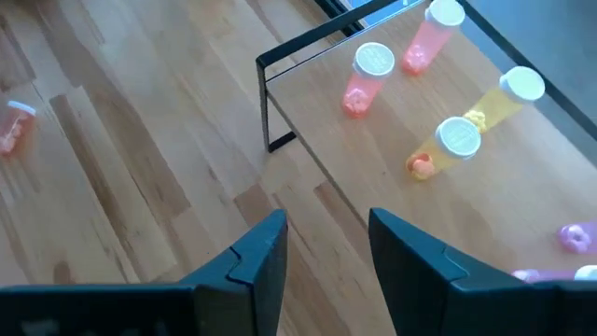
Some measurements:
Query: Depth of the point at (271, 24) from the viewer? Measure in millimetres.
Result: 472 mm
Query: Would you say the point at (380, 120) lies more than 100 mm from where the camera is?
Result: yes
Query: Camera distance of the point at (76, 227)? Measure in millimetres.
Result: 351 mm
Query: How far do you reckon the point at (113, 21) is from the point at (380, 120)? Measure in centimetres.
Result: 44.1 cm
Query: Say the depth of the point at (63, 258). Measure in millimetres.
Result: 339 mm
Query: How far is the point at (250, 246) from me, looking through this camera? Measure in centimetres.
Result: 7.3 cm
